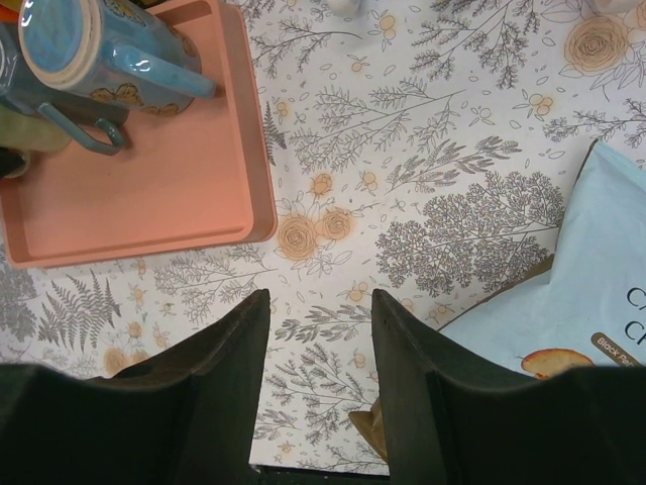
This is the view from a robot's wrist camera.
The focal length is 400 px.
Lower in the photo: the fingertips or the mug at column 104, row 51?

The fingertips are lower in the photo.

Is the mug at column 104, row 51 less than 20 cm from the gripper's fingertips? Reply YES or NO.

NO

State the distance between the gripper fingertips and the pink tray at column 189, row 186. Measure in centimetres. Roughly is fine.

It measures 29 cm.

